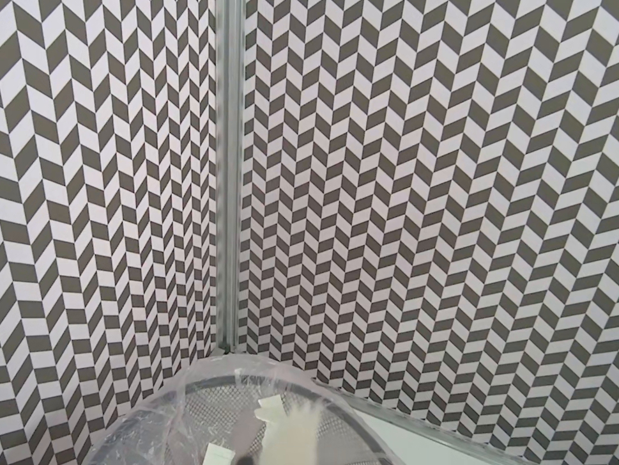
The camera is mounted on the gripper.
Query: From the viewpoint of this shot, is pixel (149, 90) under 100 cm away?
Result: Yes.
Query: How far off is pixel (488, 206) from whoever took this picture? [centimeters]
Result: Around 61.7 cm.
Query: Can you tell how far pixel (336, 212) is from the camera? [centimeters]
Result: Around 67.3 cm.
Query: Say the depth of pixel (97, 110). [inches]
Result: Around 16.1 in.
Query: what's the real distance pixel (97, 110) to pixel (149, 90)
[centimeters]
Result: Around 8.3 cm.
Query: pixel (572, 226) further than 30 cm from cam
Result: Yes.
